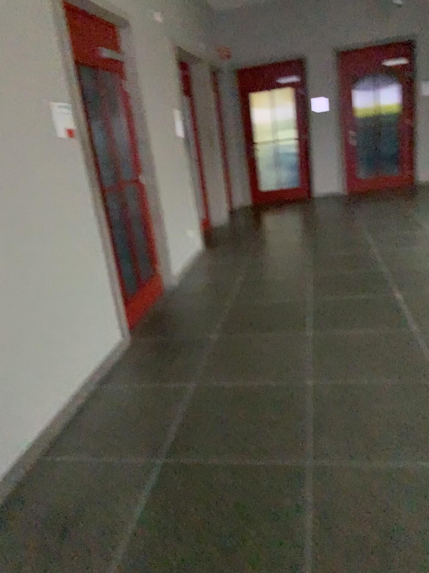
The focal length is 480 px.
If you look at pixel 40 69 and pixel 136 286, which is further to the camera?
pixel 136 286

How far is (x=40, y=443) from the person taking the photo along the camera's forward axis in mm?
2385

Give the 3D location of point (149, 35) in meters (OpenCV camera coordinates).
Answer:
(-0.62, -2.36, 4.61)

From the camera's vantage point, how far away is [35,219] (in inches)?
99.7

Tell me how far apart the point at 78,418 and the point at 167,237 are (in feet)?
8.06

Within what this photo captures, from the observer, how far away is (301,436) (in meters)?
2.26

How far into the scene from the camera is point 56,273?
2.70m

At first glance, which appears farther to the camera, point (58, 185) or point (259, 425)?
point (58, 185)

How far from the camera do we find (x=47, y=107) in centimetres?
271

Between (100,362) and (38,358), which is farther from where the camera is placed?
(100,362)

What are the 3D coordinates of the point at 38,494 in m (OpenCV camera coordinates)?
(-0.77, 0.94, 2.10)

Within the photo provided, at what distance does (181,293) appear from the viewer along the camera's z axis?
14.9 ft

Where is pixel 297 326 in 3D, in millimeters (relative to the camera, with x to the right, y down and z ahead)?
(612, 340, 3484)

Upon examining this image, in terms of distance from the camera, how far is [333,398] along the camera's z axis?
253 centimetres

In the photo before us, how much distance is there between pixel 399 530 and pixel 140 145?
3.58 metres

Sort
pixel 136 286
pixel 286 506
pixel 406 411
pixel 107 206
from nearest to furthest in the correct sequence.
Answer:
pixel 286 506, pixel 406 411, pixel 107 206, pixel 136 286

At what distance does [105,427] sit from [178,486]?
0.66 metres

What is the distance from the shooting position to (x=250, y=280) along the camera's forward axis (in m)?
4.68

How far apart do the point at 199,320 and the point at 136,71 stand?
2.29 metres

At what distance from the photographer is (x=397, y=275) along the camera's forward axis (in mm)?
4281

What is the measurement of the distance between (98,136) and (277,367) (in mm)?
2093

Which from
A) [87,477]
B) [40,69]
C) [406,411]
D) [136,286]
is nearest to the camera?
[87,477]

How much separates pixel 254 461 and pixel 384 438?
0.60m
